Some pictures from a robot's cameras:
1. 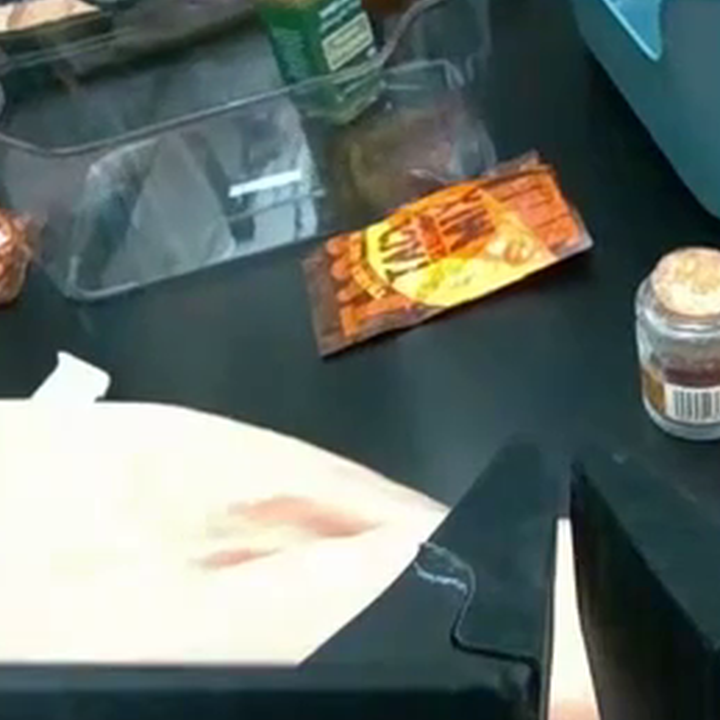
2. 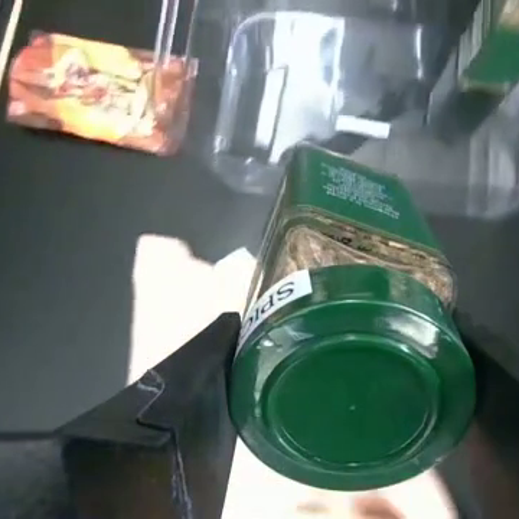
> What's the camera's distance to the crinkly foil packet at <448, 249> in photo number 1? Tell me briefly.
About 396 mm.
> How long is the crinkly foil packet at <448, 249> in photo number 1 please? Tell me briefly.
I make the crinkly foil packet at <448, 249> in photo number 1 about 122 mm.
